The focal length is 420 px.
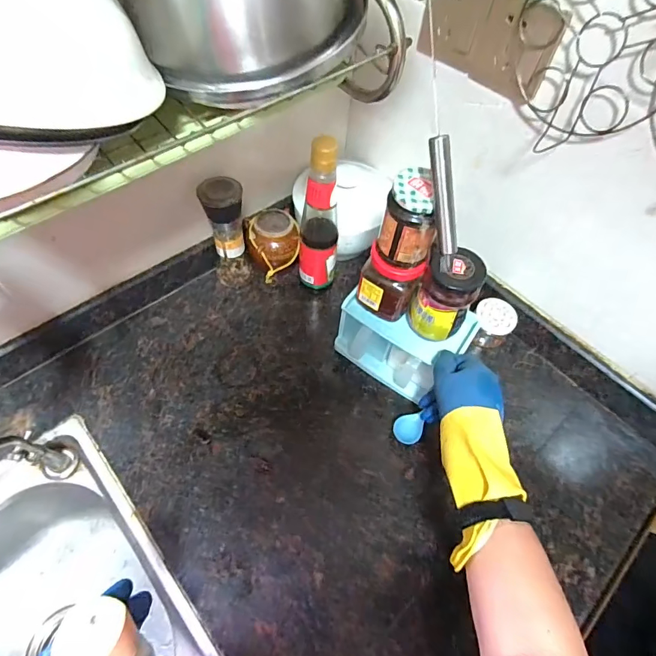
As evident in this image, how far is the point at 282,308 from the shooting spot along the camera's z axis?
2.263ft

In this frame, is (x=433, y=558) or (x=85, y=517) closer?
(x=433, y=558)

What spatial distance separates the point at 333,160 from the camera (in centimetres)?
51.8

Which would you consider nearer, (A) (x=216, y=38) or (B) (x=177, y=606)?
(A) (x=216, y=38)

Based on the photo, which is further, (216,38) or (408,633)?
(408,633)

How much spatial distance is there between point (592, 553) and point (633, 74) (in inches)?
21.43

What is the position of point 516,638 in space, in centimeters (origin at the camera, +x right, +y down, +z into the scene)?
(14.8, 24.4, 32.7)

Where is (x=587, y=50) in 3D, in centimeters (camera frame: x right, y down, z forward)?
(26.9, -28.8, 43.2)

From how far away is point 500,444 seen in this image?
1.479 feet

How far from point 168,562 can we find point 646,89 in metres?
0.712

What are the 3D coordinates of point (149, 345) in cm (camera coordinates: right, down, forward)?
(-27.4, 2.7, 63.8)

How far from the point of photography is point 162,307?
2.209ft

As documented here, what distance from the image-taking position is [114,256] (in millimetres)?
609

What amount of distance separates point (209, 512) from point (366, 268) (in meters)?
0.364

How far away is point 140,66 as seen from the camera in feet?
0.870

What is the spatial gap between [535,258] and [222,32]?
509 millimetres

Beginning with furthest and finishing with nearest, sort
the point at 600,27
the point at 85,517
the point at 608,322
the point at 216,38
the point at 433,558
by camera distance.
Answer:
the point at 85,517, the point at 608,322, the point at 433,558, the point at 600,27, the point at 216,38

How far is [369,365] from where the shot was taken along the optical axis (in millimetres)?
637

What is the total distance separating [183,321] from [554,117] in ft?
1.872

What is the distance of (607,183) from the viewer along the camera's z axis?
492 millimetres

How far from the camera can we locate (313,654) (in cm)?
45.1

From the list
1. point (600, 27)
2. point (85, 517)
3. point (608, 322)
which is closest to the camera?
point (600, 27)

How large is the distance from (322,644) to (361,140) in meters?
0.741
